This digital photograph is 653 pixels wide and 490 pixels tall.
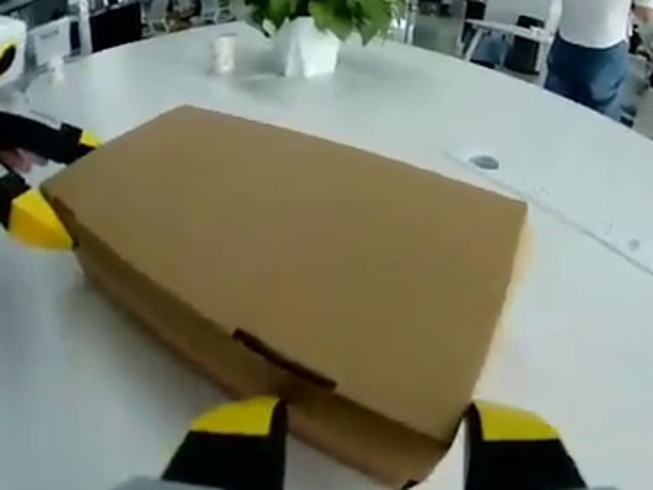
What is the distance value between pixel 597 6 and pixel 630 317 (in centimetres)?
140.6

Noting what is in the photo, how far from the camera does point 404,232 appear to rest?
15.7cm

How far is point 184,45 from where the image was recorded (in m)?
1.100

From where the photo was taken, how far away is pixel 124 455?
16.3cm

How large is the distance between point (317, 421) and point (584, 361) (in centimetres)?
20.0

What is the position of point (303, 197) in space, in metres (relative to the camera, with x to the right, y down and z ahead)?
(-0.011, -0.023, 0.177)

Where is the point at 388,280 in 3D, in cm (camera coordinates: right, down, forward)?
(2.3, 1.3, 13.6)

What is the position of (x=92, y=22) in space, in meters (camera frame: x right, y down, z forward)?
(-1.681, -1.488, 1.865)

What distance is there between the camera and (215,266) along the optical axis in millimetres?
142

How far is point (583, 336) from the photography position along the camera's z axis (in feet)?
0.735

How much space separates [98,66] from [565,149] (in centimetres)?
132.1

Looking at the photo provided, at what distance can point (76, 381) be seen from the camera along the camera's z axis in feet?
0.640

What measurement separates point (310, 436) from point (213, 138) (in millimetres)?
185

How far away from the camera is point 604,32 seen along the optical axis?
954 millimetres

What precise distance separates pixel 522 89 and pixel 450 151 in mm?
528

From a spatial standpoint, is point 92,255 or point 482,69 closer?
point 92,255

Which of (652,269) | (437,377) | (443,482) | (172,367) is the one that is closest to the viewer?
(437,377)

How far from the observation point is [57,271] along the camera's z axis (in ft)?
0.884

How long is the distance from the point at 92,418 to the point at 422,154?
42.9 cm

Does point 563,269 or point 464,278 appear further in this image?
point 563,269

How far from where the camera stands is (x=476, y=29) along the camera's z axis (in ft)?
10.541

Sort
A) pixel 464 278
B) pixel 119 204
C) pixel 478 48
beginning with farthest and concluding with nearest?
pixel 478 48 > pixel 119 204 > pixel 464 278

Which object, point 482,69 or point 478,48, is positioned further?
point 478,48
